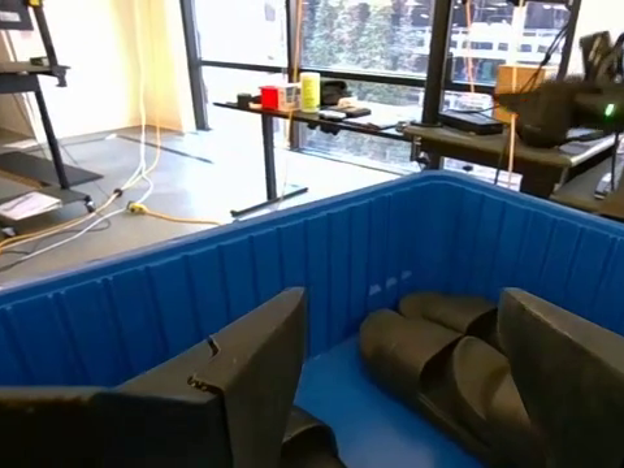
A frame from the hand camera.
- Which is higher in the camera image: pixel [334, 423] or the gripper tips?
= The gripper tips
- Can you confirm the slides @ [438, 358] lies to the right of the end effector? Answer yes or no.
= Yes
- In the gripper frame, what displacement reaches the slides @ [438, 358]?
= 73 mm right / 211 mm down / 272 mm forward
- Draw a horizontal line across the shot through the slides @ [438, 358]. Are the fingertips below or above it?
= Above
